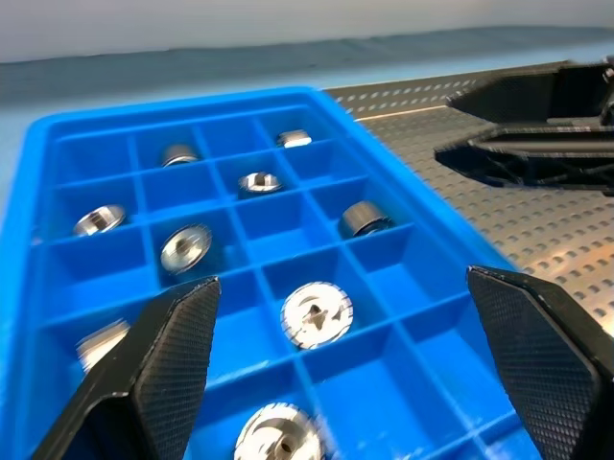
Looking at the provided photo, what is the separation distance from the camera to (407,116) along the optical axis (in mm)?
460

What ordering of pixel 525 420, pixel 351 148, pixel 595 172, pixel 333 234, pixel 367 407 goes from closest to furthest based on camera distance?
pixel 525 420 < pixel 595 172 < pixel 367 407 < pixel 333 234 < pixel 351 148

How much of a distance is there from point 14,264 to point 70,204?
0.271ft

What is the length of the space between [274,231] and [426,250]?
0.338ft

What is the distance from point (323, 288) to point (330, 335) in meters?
0.030

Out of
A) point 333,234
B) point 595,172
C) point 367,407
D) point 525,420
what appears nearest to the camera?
point 525,420

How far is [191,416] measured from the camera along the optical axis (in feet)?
0.254

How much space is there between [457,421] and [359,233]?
0.118 meters

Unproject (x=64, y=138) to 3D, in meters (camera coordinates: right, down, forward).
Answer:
(-0.170, -0.067, 0.263)

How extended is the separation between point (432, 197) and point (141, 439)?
0.692ft

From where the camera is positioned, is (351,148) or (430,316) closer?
(430,316)

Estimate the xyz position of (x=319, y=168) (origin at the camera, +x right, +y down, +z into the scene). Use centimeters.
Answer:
(1.0, -5.4, 31.4)

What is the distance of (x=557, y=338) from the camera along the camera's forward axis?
0.219 feet

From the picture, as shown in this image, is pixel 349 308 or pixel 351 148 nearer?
pixel 349 308

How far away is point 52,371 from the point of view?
159 mm

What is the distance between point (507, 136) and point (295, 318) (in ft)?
0.452

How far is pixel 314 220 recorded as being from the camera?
0.254 metres

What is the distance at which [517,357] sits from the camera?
79mm

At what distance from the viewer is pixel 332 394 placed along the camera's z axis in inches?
7.48

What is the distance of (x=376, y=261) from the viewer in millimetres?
242

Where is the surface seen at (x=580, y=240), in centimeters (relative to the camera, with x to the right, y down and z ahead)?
(22.2, 0.5, 30.4)

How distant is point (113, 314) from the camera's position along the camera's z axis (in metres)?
0.178
